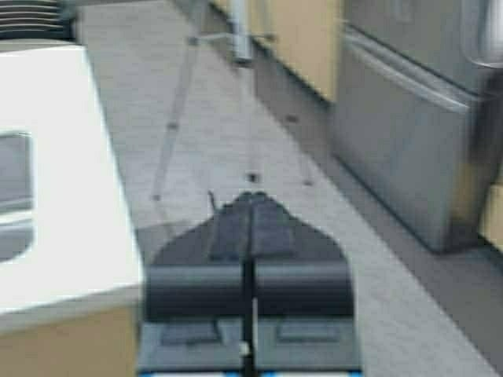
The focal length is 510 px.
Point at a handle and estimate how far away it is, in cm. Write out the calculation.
Pixel: (432, 90)
Endpoints: (399, 85), (411, 63)
Size in pixels = √((411 − 399)² + (85 − 63)²) = 25 px
Physical size ≈ 8.9 cm
Depth = focal length × physical size / size in pixels = 510 × 8.9 / 25 = 181.6 cm
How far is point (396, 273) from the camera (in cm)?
181.4
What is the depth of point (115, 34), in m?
4.014
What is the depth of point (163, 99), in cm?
300.6
